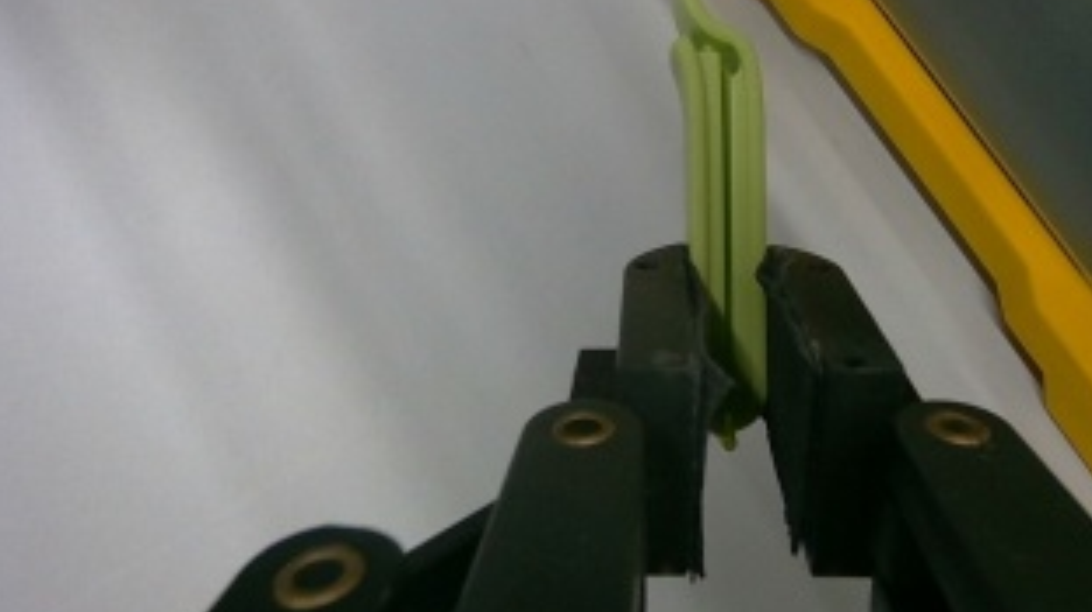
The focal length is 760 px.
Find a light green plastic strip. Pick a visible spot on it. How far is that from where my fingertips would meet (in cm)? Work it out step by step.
Where the fingertips would meet: at (724, 309), depth ≈ 11.2 cm
Light green plastic strip: at (722, 197), depth ≈ 8.6 cm
Ahead = object depth − fingertip depth = 8.6 − 11.2 = -2.6 cm
Right of the fingertips ≈ -0.2 cm
Down from the fingertips ≈ -1.4 cm
Straight-line distance = √(ahead² + right² + down²) = √((-2.6)² + (-0.2)² + (-1.4)²) = 3.0 cm
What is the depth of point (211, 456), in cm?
16.7
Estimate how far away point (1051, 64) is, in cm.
16.2
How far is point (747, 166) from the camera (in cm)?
8.4
